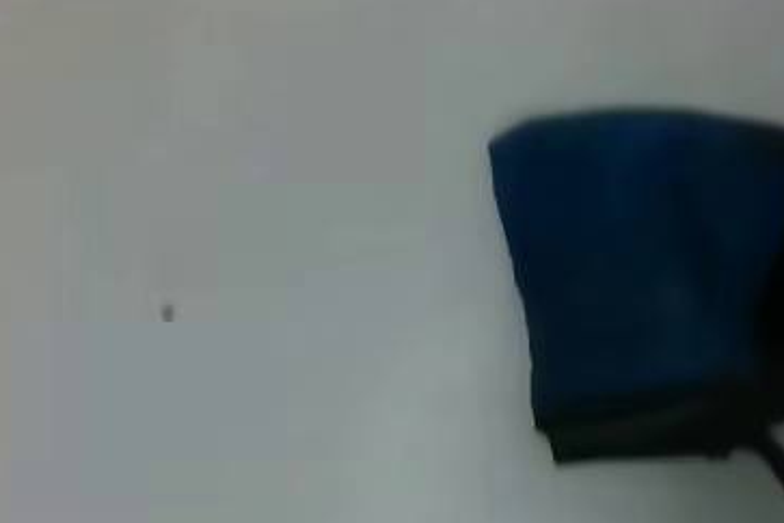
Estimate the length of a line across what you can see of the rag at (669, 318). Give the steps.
Real size ≈ 11.5 cm
Edges: (663, 109), (674, 457)
Apparent size = √((674 − 663)² + (457 − 109)²) = 348 px
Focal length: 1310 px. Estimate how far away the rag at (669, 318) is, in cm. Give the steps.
Distance from the camera = focal length × real size ÷ apparent size = 1310 × 11.5 ÷ 348 = 43.3 cm
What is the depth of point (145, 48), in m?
0.447
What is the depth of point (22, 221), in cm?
45.6
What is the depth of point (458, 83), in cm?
44.1
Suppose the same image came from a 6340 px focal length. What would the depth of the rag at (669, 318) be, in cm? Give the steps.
Distance from the camera = focal length × real size ÷ apparent size = 6340 × 11.5 ÷ 348 = 209.5 cm
